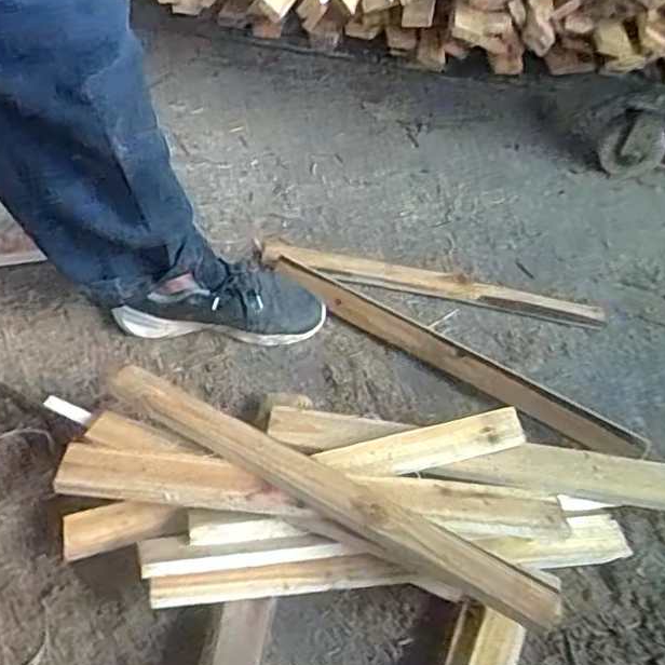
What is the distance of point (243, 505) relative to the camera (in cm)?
64.0

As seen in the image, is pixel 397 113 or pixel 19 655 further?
pixel 397 113

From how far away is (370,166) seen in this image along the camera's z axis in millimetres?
1208

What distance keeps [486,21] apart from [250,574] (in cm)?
77.3

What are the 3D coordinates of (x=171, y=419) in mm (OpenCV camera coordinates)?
(-170, 91, 707)

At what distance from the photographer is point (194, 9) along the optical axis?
1.070m

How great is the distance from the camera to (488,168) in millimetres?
1178

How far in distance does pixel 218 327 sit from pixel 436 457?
349 millimetres

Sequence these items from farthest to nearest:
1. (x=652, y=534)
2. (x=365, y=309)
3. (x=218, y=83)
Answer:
1. (x=218, y=83)
2. (x=365, y=309)
3. (x=652, y=534)

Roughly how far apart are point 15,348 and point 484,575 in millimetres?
652

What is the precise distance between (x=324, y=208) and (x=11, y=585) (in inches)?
27.85

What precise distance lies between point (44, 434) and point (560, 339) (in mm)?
693

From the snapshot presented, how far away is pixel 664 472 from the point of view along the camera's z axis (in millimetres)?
741

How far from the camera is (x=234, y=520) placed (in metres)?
0.647

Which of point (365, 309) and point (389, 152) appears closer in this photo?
point (365, 309)

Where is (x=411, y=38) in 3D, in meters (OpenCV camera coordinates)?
(0.120, -0.445, 1.017)

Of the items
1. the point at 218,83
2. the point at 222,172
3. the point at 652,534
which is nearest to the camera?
the point at 652,534

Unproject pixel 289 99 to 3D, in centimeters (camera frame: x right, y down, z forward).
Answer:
(-8.4, -45.9, 132.6)

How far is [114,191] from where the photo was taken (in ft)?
2.263

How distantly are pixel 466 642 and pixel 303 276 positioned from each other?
21.14 inches

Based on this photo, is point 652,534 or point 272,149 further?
point 272,149

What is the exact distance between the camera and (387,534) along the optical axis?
612 millimetres

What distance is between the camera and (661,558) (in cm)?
71.5
